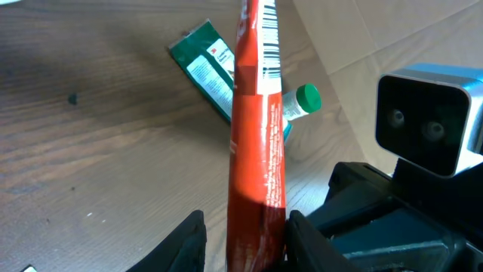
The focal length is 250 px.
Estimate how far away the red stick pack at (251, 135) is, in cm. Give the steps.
Real size ~ 1.5 cm
Edges: (231, 135), (282, 136)
Size in the image = sqrt((282 - 231)**2 + (136 - 135)**2) = 51 px
Depth = focal length * real size / size in the image = 250 * 1.5 / 51 = 7.4 cm
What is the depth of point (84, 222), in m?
0.28
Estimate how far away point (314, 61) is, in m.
0.81
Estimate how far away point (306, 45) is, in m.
0.80
